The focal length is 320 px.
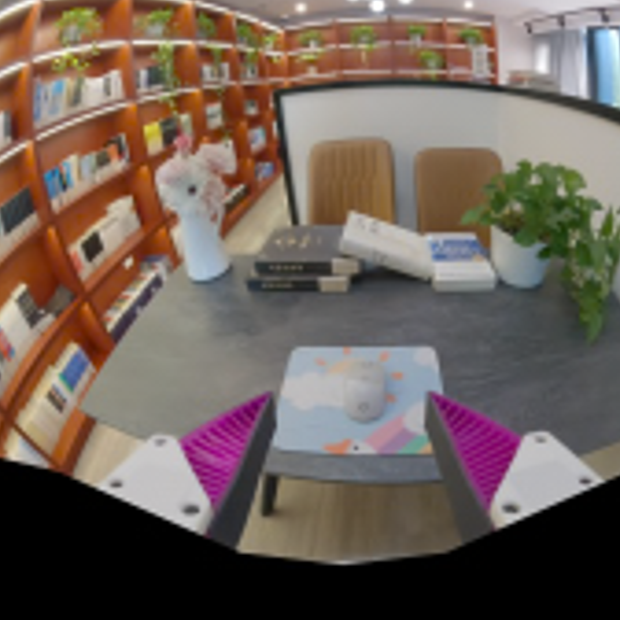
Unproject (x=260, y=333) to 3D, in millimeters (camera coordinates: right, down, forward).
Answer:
(-98, 48, 631)

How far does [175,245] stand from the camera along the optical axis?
2.186 metres

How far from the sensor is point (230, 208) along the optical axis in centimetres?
302.9

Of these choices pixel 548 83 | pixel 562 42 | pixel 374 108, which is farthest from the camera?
pixel 562 42

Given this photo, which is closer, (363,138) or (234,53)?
(363,138)

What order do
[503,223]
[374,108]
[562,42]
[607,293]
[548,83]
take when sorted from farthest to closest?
[562,42], [374,108], [548,83], [503,223], [607,293]

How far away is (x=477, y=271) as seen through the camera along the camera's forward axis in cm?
62.5

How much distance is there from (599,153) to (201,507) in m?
0.978

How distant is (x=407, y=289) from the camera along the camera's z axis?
0.667 meters

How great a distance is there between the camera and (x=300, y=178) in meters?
1.641

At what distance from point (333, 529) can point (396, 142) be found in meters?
1.692

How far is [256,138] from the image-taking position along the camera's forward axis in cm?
356.9

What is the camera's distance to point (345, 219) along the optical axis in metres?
1.547

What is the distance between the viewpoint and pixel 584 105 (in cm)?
47.6

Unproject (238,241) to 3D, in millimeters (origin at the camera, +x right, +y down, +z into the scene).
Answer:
(-656, -598, 2813)

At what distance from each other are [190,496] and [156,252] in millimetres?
2421

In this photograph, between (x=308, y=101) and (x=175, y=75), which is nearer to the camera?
(x=308, y=101)

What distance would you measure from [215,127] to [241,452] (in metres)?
3.140

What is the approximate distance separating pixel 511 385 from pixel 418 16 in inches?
191.12

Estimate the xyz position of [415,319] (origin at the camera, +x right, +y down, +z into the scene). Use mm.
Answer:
(199, 20, 595)

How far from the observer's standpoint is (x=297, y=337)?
608 millimetres

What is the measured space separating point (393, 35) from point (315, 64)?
1.238m
